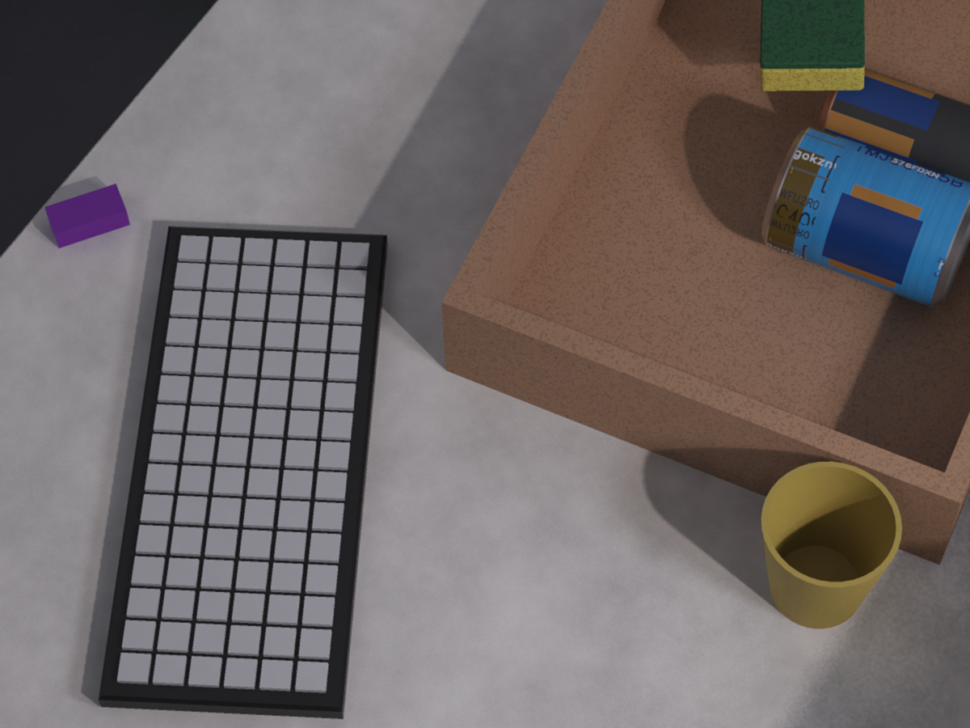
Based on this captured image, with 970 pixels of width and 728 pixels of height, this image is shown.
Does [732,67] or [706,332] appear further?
[732,67]

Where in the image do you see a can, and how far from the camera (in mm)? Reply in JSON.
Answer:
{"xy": [869, 216], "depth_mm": 1366}

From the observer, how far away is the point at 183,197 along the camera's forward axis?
1464 millimetres

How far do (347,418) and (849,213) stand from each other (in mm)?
305

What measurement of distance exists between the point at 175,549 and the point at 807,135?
1.404 feet

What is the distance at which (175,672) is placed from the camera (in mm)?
1291

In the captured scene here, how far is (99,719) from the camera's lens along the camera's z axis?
1.296 metres

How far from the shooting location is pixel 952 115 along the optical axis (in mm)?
1418

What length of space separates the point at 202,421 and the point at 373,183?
0.196 metres

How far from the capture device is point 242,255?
1.426m

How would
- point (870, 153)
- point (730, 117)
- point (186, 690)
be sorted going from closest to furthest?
point (186, 690)
point (870, 153)
point (730, 117)

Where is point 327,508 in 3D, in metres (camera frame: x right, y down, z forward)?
(-0.087, 0.079, 1.338)

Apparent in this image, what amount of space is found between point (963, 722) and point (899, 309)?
255 millimetres

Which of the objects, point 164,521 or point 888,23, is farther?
point 888,23

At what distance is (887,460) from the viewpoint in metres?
1.283

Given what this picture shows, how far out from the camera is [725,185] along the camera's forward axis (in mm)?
1459

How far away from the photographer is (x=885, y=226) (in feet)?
4.475

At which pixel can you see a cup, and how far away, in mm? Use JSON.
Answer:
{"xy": [827, 541], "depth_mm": 1332}

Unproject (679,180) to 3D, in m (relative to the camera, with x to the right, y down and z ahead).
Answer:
(0.117, -0.110, 1.461)
